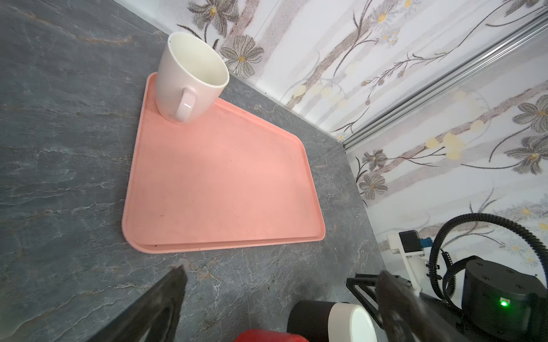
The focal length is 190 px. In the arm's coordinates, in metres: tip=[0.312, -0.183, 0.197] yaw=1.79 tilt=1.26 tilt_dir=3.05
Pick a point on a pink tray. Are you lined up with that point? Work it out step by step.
Pink tray: at (221, 189)
Spot straight below the gripper: (156, 307)
Gap right in the image ~ 0.041 m
Gap up in the image ~ 0.150 m
Image right, in the arm's axes = (cos(yaw), sin(yaw)) = (cos(1.79), sin(1.79)) = (-0.217, 0.976)
Image up, in the arm's axes = (-sin(yaw), cos(yaw)) = (-0.976, -0.217)
Move = gap right * image right + gap up * image up = 0.041 * (-0.217, 0.976) + 0.150 * (-0.976, -0.217) = (-0.155, 0.007) m
Target = tip + move = (0.312, -0.183) + (-0.155, 0.007) = (0.157, -0.176) m
Length of the move = sqrt((-0.155)**2 + 0.007**2) = 0.155 m
Lined up (within 0.02 m)? 0.155 >= 0.02, so no
